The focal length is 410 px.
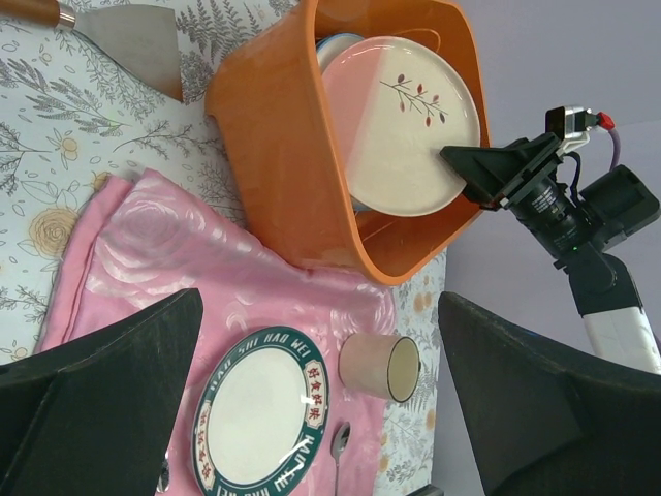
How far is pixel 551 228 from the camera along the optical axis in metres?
0.459

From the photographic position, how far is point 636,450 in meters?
0.057

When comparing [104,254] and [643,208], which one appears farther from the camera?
[643,208]

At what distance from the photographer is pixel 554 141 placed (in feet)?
1.465

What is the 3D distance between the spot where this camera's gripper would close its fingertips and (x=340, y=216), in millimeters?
189

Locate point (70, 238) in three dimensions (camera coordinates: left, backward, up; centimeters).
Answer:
(20.0, -31.9, 1.1)

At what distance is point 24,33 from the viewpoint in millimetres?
301

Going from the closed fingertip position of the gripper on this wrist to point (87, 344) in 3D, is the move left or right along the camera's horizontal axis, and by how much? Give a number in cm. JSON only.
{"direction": "left", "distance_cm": 5.2}

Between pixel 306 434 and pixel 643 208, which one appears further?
pixel 306 434

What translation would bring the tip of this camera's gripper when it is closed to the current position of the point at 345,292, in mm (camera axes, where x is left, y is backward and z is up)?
(-32, -389, -37)

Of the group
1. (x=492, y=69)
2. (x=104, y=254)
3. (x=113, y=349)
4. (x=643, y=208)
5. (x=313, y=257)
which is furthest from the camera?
(x=492, y=69)

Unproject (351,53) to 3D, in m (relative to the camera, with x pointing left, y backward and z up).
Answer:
(-0.032, -0.446, 0.220)

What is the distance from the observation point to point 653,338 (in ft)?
1.372

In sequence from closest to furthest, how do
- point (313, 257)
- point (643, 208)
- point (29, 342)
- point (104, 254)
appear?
1. point (29, 342)
2. point (104, 254)
3. point (313, 257)
4. point (643, 208)

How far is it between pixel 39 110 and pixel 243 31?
24.6 centimetres

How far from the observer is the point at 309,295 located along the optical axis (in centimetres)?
50.7

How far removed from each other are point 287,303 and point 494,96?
56.5cm

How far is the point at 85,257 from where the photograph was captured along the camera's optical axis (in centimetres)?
32.2

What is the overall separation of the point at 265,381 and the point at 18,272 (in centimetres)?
26.8

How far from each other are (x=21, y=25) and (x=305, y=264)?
0.984 ft

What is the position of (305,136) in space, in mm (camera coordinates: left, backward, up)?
(14, -327, 93)

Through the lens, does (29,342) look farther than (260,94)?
No

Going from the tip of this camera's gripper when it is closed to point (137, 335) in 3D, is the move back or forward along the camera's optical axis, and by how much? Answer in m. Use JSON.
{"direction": "back", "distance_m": 0.049}

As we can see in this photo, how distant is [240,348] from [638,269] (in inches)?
27.57

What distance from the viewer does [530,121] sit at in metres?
0.800

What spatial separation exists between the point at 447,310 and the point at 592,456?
76mm

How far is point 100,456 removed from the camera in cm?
8.4
